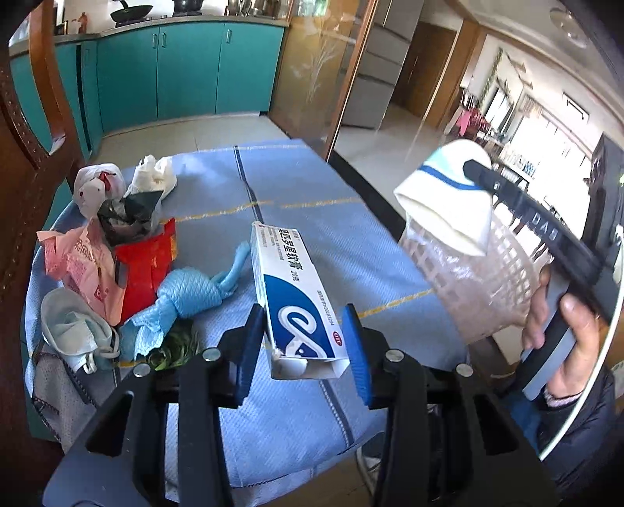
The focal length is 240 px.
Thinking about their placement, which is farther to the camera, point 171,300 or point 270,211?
point 270,211

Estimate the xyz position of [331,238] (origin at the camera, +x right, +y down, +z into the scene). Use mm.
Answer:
(33, -14, 270)

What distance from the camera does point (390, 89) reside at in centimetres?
168.1

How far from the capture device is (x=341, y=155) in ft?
4.717

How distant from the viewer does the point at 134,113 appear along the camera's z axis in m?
1.102

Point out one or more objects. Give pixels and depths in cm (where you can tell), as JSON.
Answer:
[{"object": "blue-clothed tabletop", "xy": [304, 187], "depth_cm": 32.5}, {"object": "white-and-blue ointment box", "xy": [291, 296], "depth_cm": 12.8}, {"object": "wooden chair", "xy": [23, 164]}]

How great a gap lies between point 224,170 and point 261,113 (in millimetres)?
1652

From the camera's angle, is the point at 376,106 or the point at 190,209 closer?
the point at 190,209

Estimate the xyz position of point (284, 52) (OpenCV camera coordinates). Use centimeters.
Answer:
(-12.7, -139.8, 124.6)

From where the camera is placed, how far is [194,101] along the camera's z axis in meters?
1.290

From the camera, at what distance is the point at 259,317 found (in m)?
0.107

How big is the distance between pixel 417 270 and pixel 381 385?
0.755 feet

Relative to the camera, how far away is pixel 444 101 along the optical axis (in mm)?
3014

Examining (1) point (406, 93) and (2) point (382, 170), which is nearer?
(2) point (382, 170)

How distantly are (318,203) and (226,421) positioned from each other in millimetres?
263

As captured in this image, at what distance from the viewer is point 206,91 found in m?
1.275

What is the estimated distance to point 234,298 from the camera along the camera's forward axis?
20.2 centimetres

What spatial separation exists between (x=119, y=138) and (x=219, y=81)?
30.66 inches
